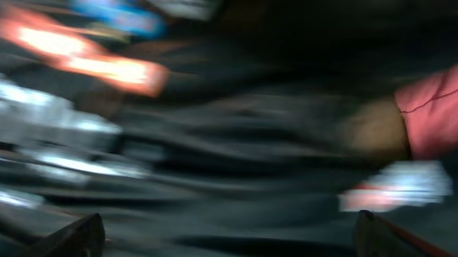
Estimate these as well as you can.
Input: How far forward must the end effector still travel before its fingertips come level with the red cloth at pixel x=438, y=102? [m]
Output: Something like 0.103 meters.
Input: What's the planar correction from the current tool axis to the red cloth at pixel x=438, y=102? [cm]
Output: Shift 15.0 centimeters right and 2.1 centimeters up.
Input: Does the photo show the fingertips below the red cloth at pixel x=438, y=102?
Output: Yes.
